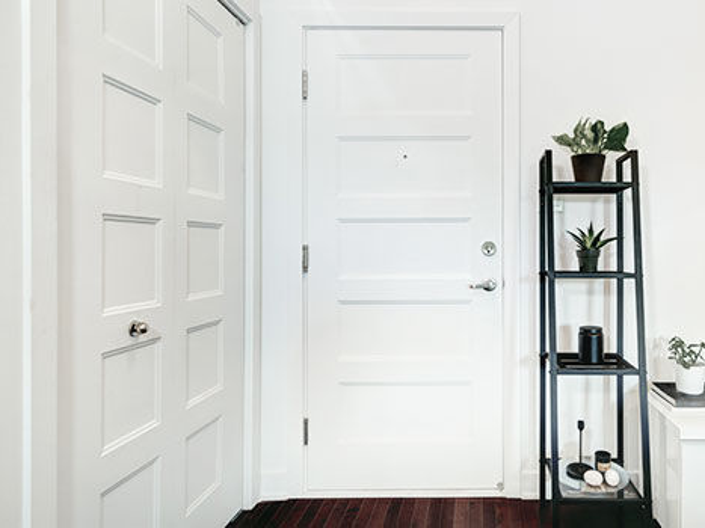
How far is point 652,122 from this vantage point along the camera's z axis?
2502 mm

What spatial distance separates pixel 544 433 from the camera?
2.29 metres

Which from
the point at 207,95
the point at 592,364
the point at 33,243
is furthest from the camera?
the point at 592,364

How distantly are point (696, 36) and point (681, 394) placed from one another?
1.35 meters

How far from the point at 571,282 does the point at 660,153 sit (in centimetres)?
59

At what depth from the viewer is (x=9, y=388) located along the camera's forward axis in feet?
3.40

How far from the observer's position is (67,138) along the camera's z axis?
120 cm

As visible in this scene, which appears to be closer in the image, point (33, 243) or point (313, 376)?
point (33, 243)

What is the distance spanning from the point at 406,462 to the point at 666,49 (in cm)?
188

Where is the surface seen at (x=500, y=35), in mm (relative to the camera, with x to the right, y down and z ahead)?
(555, -883, 2457)

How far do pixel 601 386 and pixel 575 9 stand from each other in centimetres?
146

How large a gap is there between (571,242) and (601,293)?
23cm

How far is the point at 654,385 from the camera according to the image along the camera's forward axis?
241 centimetres

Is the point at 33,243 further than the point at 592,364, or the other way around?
the point at 592,364

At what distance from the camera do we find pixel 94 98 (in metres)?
1.29

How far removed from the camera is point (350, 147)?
2425mm

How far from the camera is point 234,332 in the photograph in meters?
2.15

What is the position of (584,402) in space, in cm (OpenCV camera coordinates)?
(88, 54, 252)

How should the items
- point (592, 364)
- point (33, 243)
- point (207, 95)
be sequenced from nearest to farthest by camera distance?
1. point (33, 243)
2. point (207, 95)
3. point (592, 364)

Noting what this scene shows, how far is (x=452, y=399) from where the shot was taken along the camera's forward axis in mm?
2485

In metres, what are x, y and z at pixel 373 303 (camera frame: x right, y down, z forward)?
(0.07, 0.16, 2.45)

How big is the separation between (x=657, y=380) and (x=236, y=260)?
168 cm
